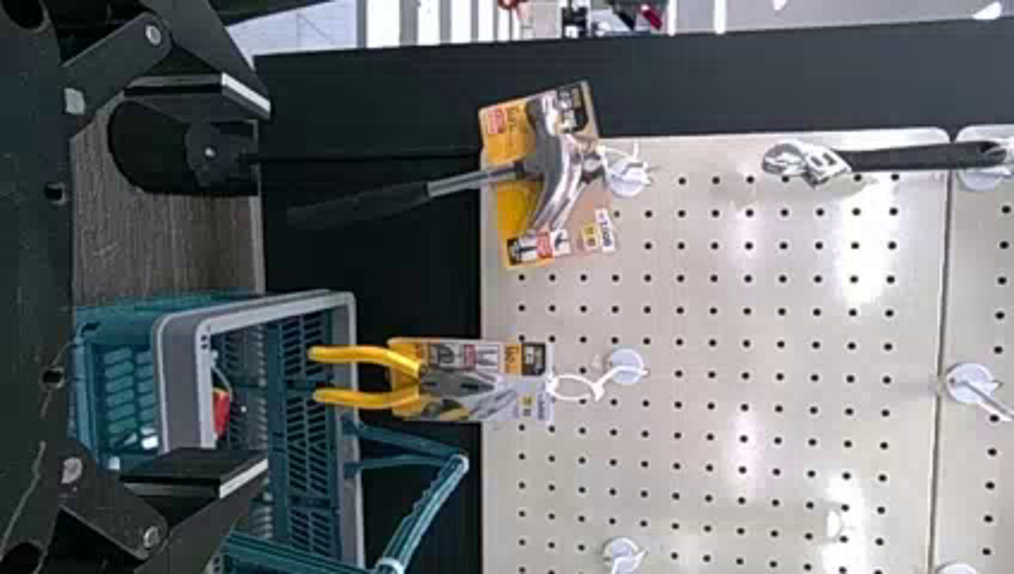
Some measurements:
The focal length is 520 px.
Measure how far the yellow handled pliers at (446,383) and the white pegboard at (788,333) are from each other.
about 30.3cm
